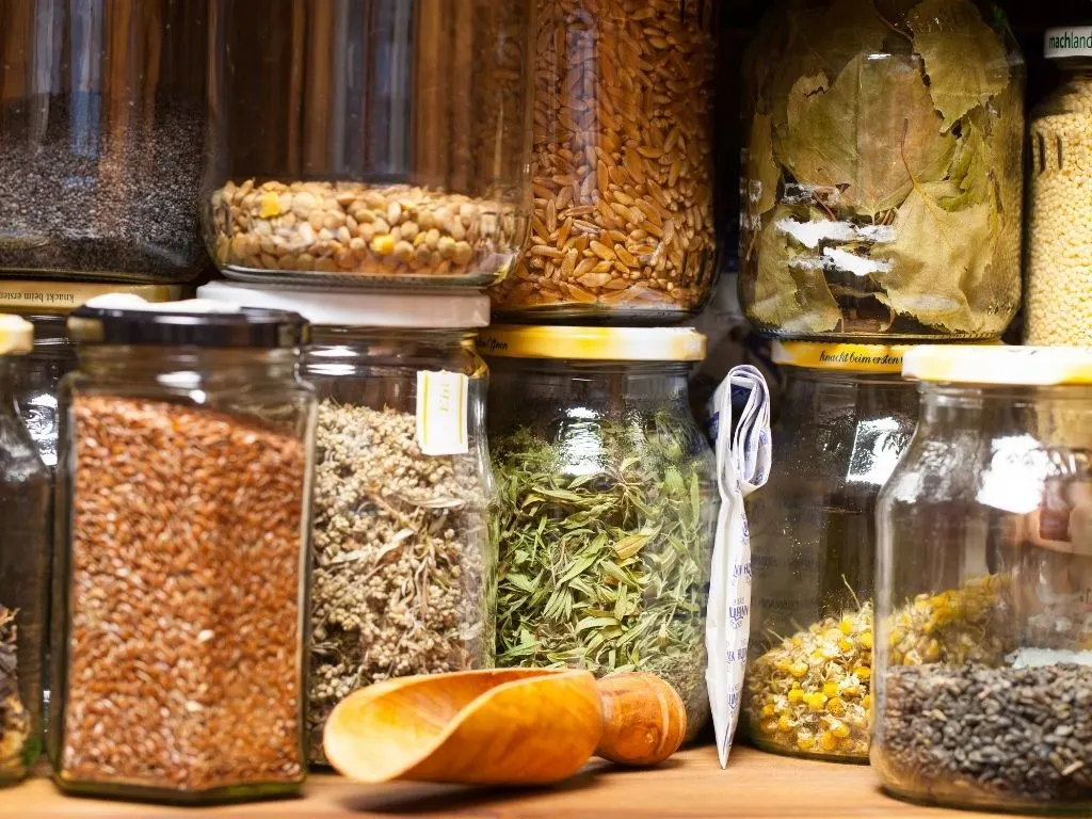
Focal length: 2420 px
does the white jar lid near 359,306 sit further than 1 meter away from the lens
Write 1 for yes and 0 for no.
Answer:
0
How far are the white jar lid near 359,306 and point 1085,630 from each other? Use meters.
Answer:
0.249
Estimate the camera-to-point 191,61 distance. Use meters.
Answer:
0.825
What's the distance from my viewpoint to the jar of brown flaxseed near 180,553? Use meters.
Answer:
0.697
